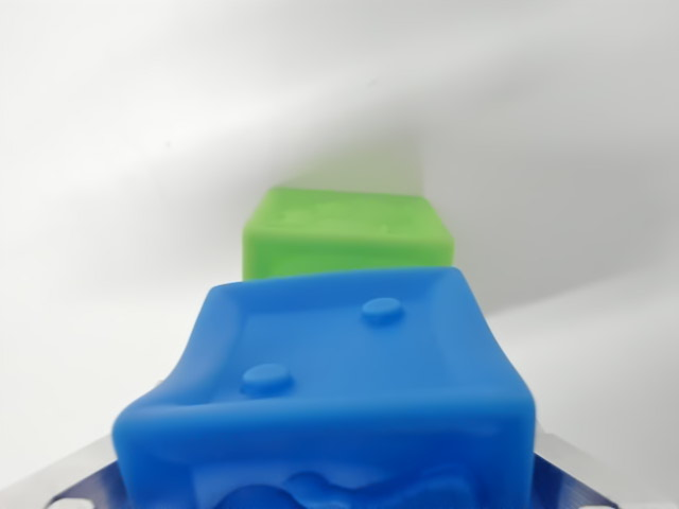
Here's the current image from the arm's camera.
Query: Checking: how far is the point at x=654, y=103 from my camera right now? In centimetres, please.
Result: around 17.4 centimetres
Query: Please determine whether the green cube near x=345, y=235 is closer to the camera than the white tabletop near x=117, y=212. (yes/no)
Result: yes
Query: How far is the point at x=528, y=323 from where the picture was taken? In centimetres, please.
Result: around 19.7 centimetres
Query: What depth does the camera see the point at x=549, y=425 at? In centimetres, please.
Result: around 20.9 centimetres
Query: Estimate the real-world distance between the point at x=134, y=152 and the point at x=338, y=59. In centimetres, please.
Result: around 7.4 centimetres
Query: Can you see whether the point at x=338, y=59 or the point at x=333, y=463 is farther from the camera?
Result: the point at x=338, y=59
